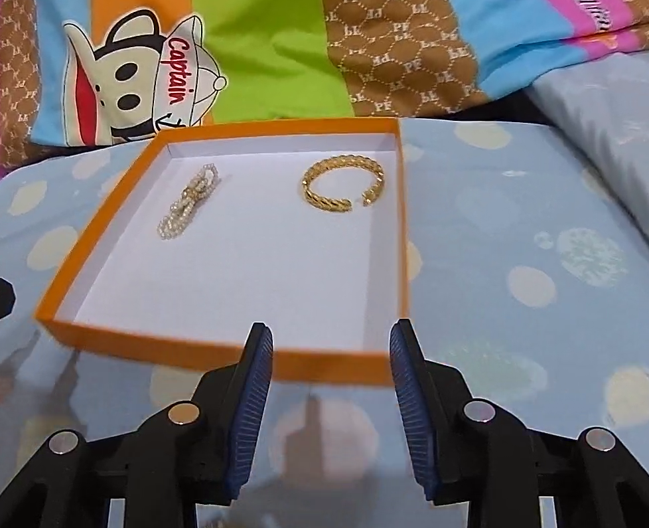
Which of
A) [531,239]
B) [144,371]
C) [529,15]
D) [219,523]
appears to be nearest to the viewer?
[219,523]

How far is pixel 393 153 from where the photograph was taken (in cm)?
31.5

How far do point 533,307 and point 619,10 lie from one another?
453 mm

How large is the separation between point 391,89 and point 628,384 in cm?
35.0

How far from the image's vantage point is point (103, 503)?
64 millimetres

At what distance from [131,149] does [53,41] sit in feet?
0.74

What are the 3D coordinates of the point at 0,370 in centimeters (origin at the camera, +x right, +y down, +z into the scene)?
(-22.2, 7.8, 21.1)

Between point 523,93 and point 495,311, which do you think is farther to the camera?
point 523,93

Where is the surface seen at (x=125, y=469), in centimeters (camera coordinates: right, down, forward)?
(-3.8, 4.0, 6.6)

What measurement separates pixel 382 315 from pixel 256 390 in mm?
131

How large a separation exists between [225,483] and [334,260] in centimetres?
19.1

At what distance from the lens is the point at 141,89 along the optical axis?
40.6cm

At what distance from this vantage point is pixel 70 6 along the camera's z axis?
351 mm

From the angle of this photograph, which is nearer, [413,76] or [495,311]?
[495,311]

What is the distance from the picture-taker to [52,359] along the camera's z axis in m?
0.22

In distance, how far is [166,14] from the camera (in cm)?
38.8

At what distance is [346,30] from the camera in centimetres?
40.0

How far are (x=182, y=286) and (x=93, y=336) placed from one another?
0.07 metres

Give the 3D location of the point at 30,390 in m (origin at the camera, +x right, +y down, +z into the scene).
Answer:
(-0.184, 0.082, 0.201)

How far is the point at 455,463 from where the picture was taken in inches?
2.78

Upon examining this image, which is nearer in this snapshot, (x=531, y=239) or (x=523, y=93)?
(x=531, y=239)

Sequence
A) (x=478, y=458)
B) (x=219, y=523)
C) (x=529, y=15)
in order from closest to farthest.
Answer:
(x=478, y=458), (x=219, y=523), (x=529, y=15)

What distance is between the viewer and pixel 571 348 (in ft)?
0.62
